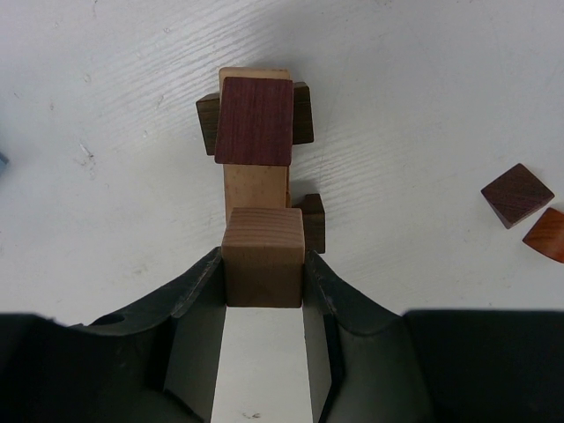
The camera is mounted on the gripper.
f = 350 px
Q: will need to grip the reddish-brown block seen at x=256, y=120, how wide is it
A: 3 cm wide.
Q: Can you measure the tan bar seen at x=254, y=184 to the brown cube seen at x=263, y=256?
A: About 5 cm apart.
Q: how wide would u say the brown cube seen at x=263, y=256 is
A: Close to 3 cm.
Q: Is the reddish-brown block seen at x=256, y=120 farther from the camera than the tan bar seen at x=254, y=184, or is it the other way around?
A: the tan bar
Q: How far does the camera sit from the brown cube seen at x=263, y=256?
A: 13 cm.
